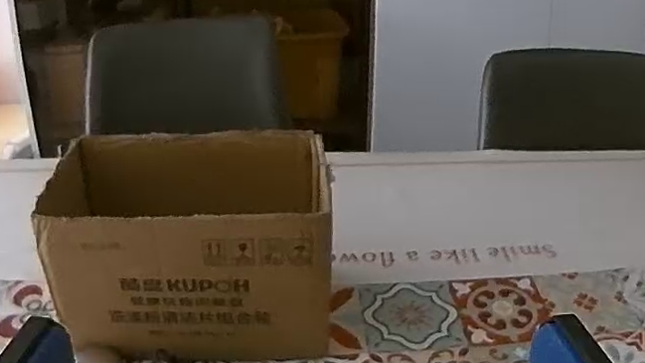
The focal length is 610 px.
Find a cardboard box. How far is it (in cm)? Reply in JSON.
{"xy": [184, 245], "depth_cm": 44.6}
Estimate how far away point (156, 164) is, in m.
0.576
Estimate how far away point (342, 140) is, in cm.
156.3
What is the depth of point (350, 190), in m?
0.782
